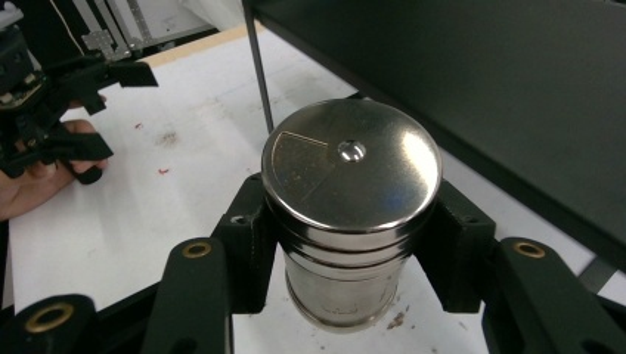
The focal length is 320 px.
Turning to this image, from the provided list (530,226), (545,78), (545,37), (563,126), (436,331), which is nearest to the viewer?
(563,126)

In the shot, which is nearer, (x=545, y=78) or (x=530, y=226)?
(x=545, y=78)

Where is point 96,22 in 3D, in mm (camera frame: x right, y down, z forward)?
(-1045, -744, 1541)

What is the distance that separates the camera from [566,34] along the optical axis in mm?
210

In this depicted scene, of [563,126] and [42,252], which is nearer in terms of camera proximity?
[563,126]

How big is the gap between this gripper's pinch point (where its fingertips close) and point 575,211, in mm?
93

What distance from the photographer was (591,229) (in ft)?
0.391

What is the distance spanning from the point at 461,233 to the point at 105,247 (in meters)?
0.321

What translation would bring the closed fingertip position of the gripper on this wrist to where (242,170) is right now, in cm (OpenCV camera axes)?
(-8.4, -1.3, 23.5)

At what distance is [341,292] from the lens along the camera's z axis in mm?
77

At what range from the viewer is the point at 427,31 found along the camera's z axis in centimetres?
22.2

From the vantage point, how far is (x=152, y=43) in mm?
1732

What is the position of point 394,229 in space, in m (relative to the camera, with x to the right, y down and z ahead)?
(0.016, 0.010, 0.061)

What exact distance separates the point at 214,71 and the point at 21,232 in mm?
305

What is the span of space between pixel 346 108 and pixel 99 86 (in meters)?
0.319

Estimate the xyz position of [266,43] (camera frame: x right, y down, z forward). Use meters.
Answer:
(-0.076, -0.221, 0.531)

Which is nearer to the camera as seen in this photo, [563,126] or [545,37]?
[563,126]

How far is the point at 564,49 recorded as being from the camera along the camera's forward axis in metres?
0.198

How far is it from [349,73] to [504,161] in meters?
0.104

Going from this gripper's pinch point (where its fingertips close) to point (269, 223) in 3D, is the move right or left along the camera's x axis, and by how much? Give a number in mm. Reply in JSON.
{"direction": "left", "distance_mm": 20}

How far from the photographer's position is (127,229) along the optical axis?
30.5 cm

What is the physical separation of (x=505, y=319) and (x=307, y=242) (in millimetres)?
42

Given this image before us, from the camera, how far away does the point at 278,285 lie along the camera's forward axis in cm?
26.1

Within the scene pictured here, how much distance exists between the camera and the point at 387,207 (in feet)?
0.206

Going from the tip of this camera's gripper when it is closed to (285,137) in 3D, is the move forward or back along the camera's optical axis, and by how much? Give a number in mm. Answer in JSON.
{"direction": "back", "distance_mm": 35}

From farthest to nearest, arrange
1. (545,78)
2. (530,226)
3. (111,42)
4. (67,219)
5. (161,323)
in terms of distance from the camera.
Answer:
(111,42) → (67,219) → (530,226) → (545,78) → (161,323)

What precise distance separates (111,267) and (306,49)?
0.248m
